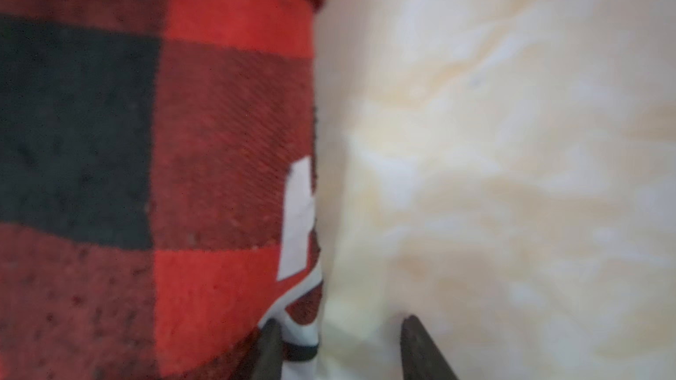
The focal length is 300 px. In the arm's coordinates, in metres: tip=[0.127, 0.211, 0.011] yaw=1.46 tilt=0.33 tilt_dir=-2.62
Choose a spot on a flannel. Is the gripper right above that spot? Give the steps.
Flannel: at (117, 105)
Where the gripper would land: (338, 319)
Offset right in the picture ≈ -0.040 m
Offset up in the picture ≈ 0.067 m
Picture right, in the arm's axes = (cos(yaw), sin(yaw)) = (cos(1.46), sin(1.46)) = (0.111, 0.994)
Picture up, in the arm's axes = (-sin(yaw), cos(yaw)) = (-0.994, 0.111)
Move = offset right × picture right + offset up × picture up = -0.040 × (0.111, 0.994) + 0.067 × (-0.994, 0.111) = (-0.071, -0.032) m
Goal = tip + move = (0.127, 0.211) + (-0.071, -0.032) = (0.056, 0.179) m
Length of the move = √((-0.071)² + (-0.032)²) = 0.078 m
Lined up (within 0.02 m)? 0.078 ≥ 0.02, so no
